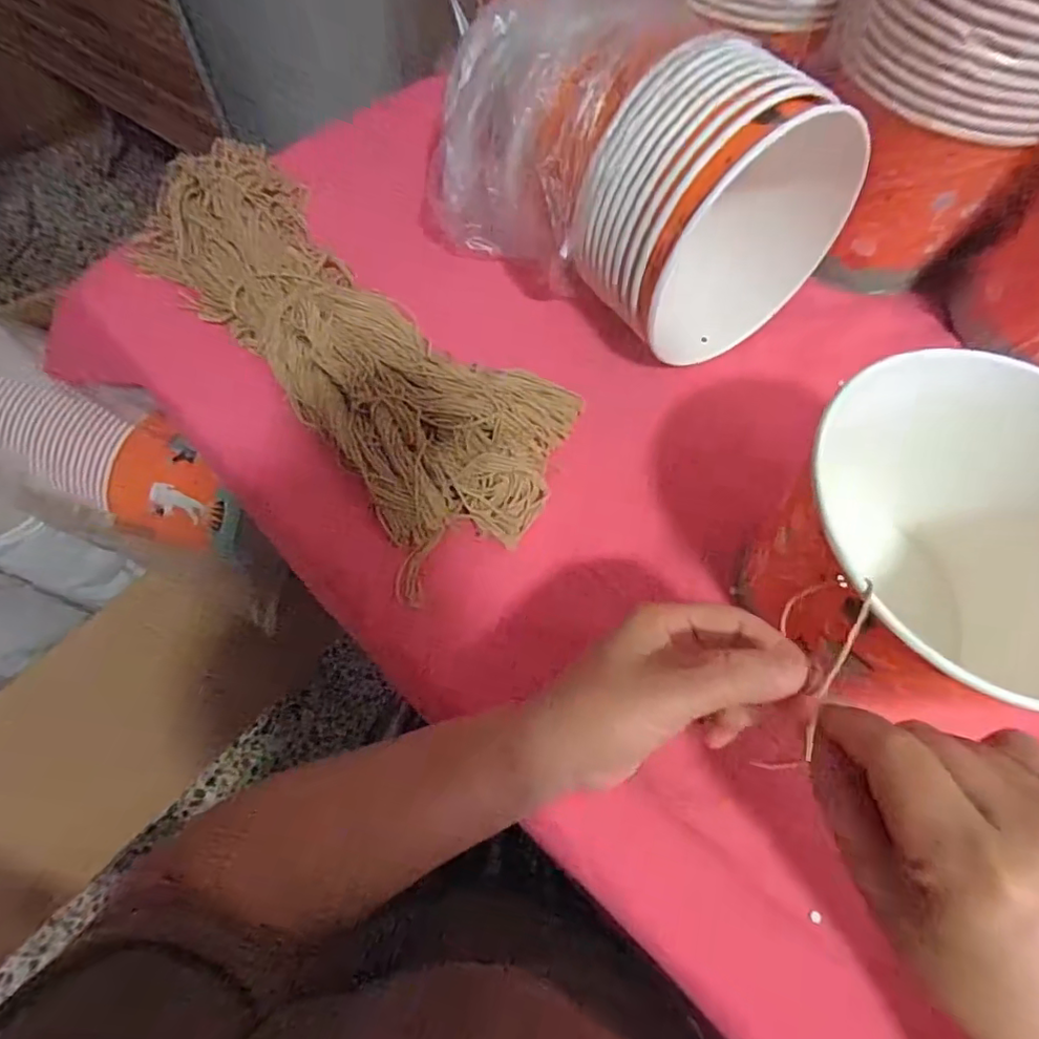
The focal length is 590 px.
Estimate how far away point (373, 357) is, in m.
0.393
